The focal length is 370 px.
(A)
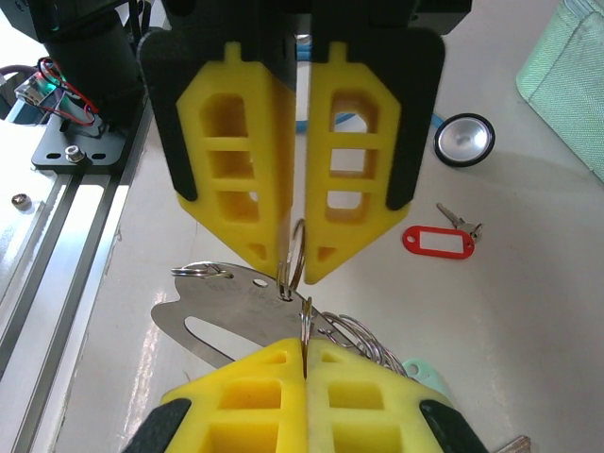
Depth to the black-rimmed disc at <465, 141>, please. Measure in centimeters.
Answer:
It's roughly 29.8 centimetres from the lens.
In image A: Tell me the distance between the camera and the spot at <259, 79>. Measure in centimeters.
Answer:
7.7 centimetres or so.
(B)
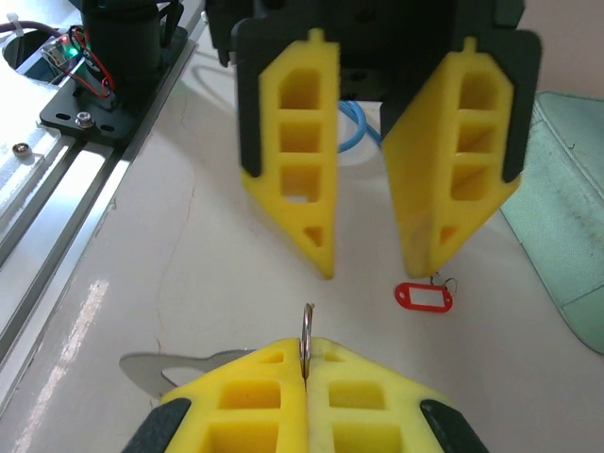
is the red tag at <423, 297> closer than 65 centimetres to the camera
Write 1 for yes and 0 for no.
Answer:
1
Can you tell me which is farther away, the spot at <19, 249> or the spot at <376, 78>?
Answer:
The spot at <19, 249> is more distant.
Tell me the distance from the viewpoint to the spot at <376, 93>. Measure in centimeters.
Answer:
Looks like 14.9 centimetres.
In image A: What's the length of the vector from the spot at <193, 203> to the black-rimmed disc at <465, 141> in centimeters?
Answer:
Just about 26.6 centimetres.
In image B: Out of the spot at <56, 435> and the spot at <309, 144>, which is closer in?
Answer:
It's the spot at <309, 144>.
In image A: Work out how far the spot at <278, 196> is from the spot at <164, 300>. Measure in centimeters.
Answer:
Roughly 17.1 centimetres.
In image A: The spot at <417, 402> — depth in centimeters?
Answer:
That's 6.3 centimetres.
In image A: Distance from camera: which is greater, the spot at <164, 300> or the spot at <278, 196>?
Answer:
I'd go with the spot at <164, 300>.
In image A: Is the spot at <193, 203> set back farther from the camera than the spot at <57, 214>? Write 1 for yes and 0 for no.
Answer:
0
